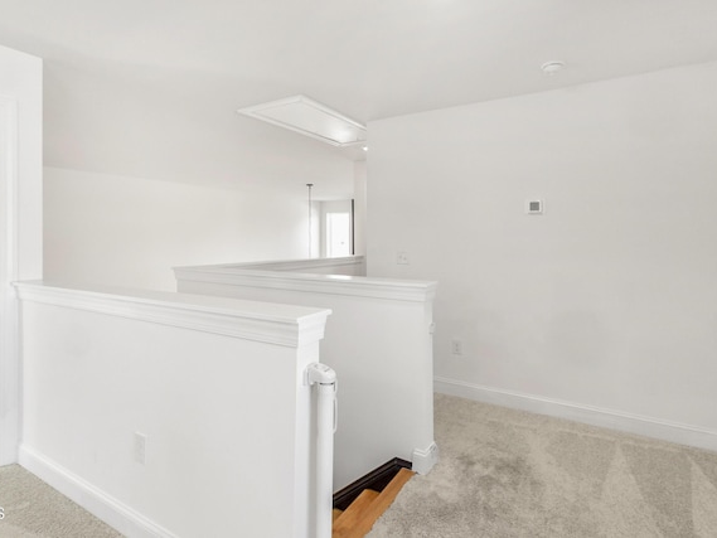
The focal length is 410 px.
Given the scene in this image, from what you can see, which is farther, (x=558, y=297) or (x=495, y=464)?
(x=558, y=297)

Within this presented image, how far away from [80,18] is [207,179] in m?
4.39

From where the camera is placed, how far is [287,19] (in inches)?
77.4

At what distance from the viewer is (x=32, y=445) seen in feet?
7.20

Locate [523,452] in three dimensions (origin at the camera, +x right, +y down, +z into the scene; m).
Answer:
(0.94, 1.05, 2.30)

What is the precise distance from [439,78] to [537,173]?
95cm

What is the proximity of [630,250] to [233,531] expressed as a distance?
2.65 m

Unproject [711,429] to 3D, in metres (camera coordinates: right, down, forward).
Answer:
(2.08, 0.94, 2.37)

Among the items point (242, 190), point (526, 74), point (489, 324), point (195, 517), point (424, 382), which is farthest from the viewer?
point (242, 190)

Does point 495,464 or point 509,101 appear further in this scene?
point 509,101

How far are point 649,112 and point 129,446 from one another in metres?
3.30

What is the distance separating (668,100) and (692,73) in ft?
0.57

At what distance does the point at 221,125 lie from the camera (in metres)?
3.75

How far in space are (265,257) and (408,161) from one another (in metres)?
5.53

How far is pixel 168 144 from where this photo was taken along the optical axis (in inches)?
171

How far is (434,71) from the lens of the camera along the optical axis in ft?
8.32

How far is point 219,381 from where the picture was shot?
140 centimetres

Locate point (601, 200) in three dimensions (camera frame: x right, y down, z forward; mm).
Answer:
(1590, -445, 2638)

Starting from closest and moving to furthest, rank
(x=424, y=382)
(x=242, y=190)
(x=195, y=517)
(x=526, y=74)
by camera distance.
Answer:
(x=195, y=517), (x=424, y=382), (x=526, y=74), (x=242, y=190)

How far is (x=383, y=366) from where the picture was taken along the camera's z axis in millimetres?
2209

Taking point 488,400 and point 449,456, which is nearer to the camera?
point 449,456

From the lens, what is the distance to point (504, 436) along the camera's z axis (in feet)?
8.25

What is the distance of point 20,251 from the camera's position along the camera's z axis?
7.54 feet
